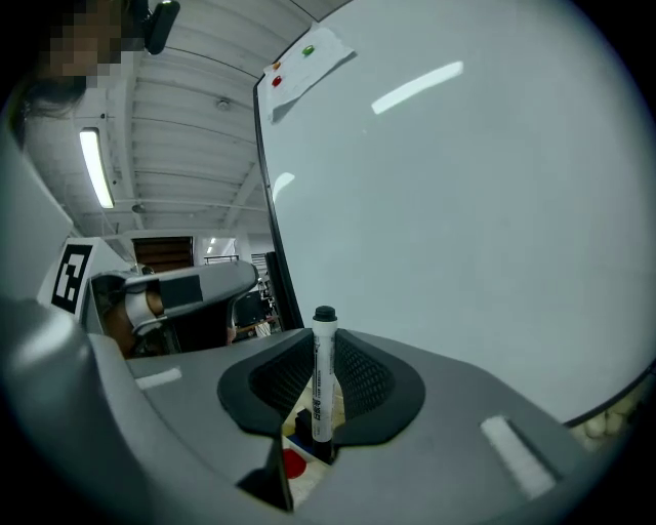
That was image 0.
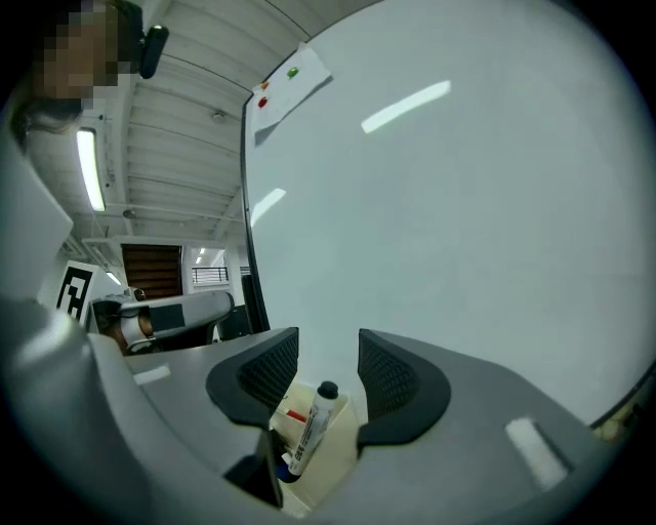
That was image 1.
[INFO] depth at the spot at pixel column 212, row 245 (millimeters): 2495
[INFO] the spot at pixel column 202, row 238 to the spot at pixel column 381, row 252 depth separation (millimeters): 2240
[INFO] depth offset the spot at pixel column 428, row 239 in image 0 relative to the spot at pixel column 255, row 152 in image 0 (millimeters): -1438
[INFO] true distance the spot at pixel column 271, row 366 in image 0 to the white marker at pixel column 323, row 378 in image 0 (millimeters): 54
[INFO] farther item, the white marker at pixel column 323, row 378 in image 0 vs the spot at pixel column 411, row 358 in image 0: white marker at pixel column 323, row 378 in image 0
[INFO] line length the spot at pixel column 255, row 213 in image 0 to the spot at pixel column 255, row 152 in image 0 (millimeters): 1360
